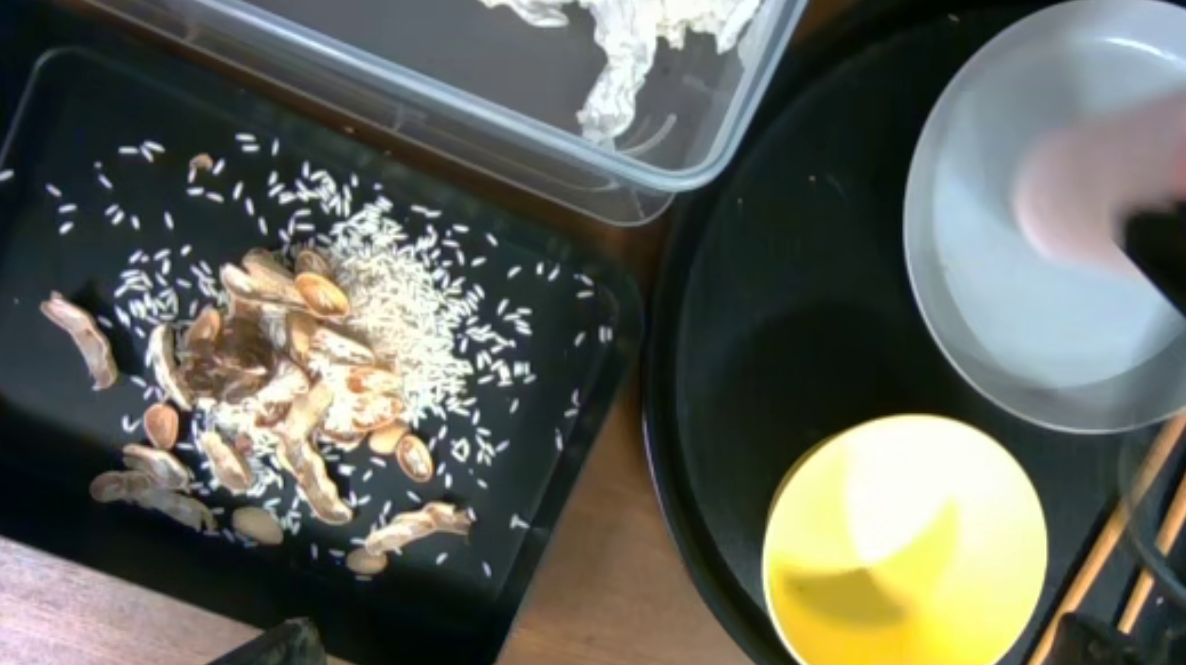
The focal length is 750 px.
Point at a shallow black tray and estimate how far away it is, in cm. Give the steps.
Location: (101, 94)
Opposite edges: (127, 577), (317, 127)
Span in pixels = sqrt((317 - 127)^2 + (577 - 127)^2) = 488 px
Real span ≈ 19.4 cm
Depth = focal length * real span / span in pixels = 750 * 19.4 / 488 = 29.8 cm
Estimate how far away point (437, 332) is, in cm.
31.2
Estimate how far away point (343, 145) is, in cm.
29.7
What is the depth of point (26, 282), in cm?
29.4
